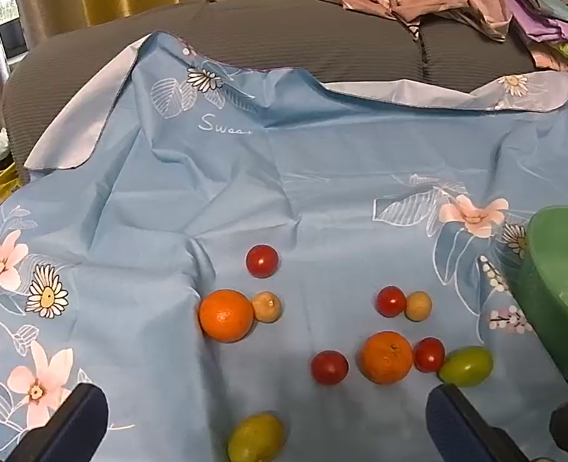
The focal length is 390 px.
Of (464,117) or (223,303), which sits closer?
(223,303)

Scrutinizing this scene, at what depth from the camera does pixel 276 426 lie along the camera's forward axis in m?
0.23

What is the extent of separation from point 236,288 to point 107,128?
0.39 metres

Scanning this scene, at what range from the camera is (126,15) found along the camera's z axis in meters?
0.82

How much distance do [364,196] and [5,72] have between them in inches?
38.41

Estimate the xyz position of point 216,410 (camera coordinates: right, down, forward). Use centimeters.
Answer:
(-4.8, 12.6, 24.6)

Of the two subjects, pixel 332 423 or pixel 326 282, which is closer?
pixel 332 423

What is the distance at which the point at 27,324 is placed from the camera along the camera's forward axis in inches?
12.08

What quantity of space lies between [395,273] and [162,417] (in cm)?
25.5

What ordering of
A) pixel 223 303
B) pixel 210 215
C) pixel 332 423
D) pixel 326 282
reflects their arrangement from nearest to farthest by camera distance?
pixel 332 423 < pixel 223 303 < pixel 326 282 < pixel 210 215

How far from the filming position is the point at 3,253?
38.3cm

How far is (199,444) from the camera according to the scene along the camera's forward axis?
0.22 metres

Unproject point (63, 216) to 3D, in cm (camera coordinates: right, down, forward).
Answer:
(-27.9, -2.6, 43.0)

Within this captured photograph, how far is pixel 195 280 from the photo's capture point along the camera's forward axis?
33.1 centimetres

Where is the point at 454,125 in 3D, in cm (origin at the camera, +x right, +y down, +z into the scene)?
(30.4, -19.6, 62.2)

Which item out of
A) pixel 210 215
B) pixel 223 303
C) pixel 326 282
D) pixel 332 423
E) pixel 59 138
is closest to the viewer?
pixel 332 423

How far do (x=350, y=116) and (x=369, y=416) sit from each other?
1.661 feet

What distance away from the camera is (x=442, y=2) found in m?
0.56

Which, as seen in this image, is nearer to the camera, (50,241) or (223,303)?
(223,303)

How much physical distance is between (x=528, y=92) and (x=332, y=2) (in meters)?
0.41

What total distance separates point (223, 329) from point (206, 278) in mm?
74

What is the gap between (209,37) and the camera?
1.824 feet

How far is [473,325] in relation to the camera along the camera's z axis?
31.6 centimetres
